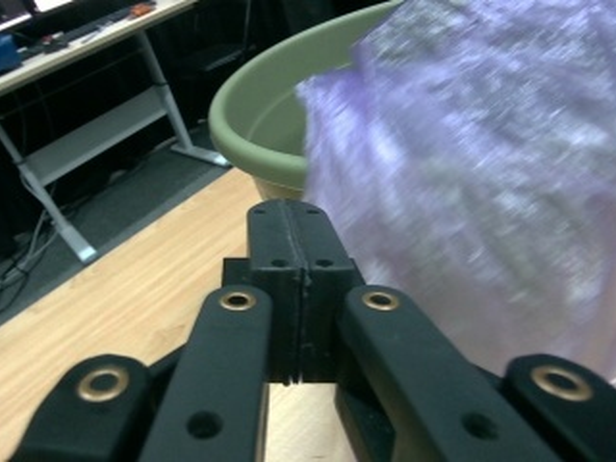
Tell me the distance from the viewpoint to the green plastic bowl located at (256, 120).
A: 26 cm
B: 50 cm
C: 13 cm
A
